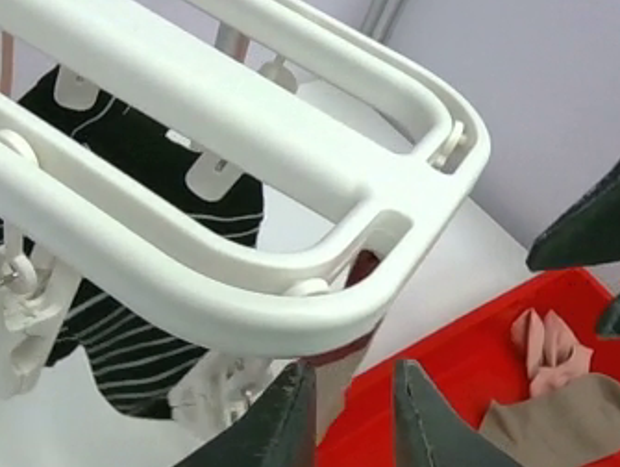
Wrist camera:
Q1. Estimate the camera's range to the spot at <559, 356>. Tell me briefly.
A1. Along the camera's viewing axis, the spot at <559, 356> is 73.6 cm out.

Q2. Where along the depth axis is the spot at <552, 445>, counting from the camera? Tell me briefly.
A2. From the viewpoint of this photo, the spot at <552, 445> is 67.2 cm away.

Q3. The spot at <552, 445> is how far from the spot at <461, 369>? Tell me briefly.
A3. The Euclidean distance from the spot at <461, 369> to the spot at <552, 445> measures 11.2 cm.

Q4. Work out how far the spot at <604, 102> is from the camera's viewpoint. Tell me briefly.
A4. The depth of the spot at <604, 102> is 81.6 cm.

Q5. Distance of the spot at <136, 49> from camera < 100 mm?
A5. no

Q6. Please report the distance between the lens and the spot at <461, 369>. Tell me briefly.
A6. The spot at <461, 369> is at a depth of 70.6 cm.

